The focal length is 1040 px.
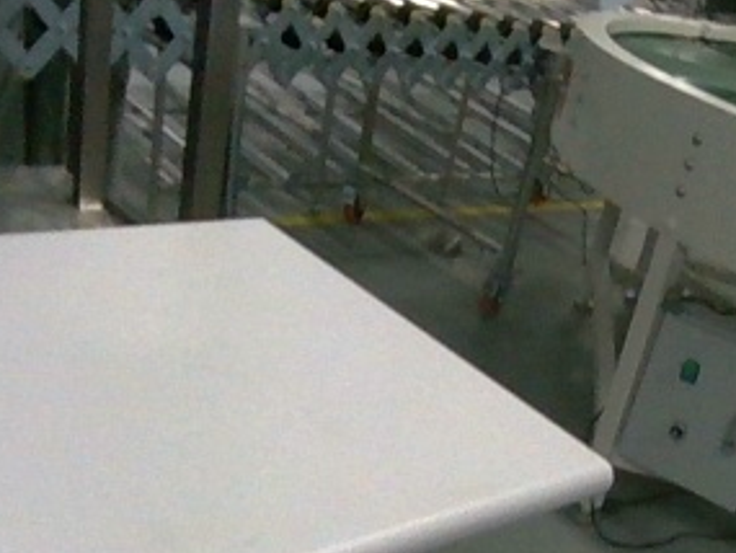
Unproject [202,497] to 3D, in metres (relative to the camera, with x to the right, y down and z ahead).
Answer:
(-0.094, 0.127, 0.596)

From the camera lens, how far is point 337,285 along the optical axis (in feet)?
2.975

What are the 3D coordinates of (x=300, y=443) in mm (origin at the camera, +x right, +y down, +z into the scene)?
(-43, 107, 663)

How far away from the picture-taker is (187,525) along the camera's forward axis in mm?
570

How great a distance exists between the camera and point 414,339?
0.825 meters

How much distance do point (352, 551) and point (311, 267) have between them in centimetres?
40.0

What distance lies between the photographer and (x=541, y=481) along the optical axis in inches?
25.92

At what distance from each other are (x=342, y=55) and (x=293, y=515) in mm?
1776

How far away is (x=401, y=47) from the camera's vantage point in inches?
93.05

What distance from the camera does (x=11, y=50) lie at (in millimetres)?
1777

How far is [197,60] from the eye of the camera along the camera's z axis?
4.364 ft

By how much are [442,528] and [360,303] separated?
30.2 cm

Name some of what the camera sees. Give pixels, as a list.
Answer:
- white bench (40, 440)

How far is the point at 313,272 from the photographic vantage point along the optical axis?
92.3 cm
